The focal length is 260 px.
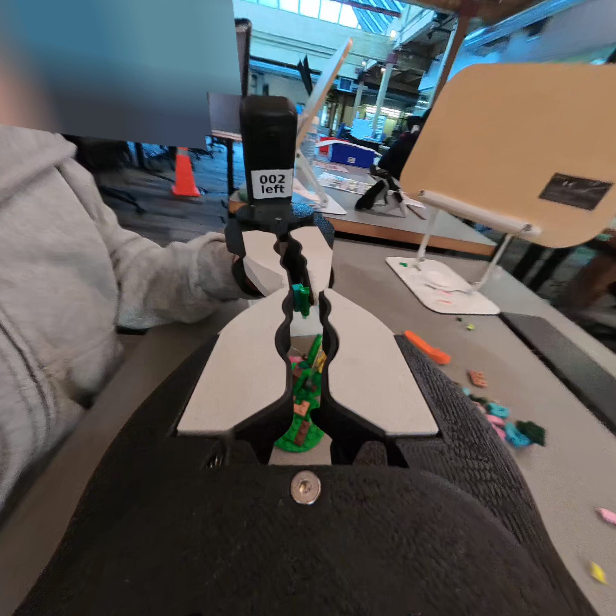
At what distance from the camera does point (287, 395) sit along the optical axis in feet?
0.24

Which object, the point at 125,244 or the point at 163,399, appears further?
the point at 125,244

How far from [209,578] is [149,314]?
13.21 inches

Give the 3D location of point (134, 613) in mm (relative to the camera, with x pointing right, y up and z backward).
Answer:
(-25, -43, -37)

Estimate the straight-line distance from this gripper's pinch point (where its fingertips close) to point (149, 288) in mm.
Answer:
252

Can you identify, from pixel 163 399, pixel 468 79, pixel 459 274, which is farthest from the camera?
pixel 459 274

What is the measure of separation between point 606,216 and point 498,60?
727.3cm

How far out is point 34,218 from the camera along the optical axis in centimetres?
19.7

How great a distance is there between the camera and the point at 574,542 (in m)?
0.22

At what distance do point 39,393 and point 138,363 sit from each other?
10.1 centimetres

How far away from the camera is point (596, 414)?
1.135 feet

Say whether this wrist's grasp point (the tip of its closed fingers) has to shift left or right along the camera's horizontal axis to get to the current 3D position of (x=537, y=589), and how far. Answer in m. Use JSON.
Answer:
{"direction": "right", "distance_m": 0.035}

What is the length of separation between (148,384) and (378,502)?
288 millimetres

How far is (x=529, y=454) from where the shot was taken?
0.28m

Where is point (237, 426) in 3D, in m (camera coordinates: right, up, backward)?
(-0.018, -0.030, -0.064)

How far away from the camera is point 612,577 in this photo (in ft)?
0.66

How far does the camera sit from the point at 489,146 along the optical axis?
0.45 m

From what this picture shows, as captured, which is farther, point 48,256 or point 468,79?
point 468,79

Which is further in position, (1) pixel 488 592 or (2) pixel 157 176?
(2) pixel 157 176

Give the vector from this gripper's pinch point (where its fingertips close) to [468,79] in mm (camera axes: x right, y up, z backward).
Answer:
(290, 405, -323)

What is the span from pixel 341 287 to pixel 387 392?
427 mm

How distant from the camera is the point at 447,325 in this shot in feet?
1.48

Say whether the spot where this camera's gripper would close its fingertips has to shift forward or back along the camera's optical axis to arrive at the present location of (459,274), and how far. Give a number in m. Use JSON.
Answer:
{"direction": "forward", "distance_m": 0.493}

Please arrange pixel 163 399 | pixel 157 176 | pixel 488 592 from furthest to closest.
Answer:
pixel 157 176, pixel 163 399, pixel 488 592

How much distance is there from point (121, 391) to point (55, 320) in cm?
9.2

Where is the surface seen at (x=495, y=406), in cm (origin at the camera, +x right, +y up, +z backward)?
(22.6, -11.9, -31.1)

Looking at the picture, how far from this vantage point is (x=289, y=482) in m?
0.05
